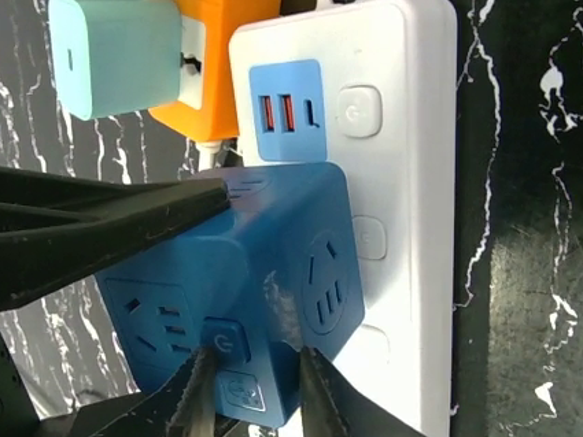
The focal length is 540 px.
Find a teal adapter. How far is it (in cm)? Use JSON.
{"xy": [115, 56], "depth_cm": 19.4}
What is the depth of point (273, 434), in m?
0.326
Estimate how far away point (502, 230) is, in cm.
17.9
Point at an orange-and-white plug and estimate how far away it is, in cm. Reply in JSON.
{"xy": [218, 77], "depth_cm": 20.8}
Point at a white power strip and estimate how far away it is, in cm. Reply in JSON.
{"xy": [410, 160], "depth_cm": 16.0}
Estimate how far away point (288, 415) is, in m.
0.148
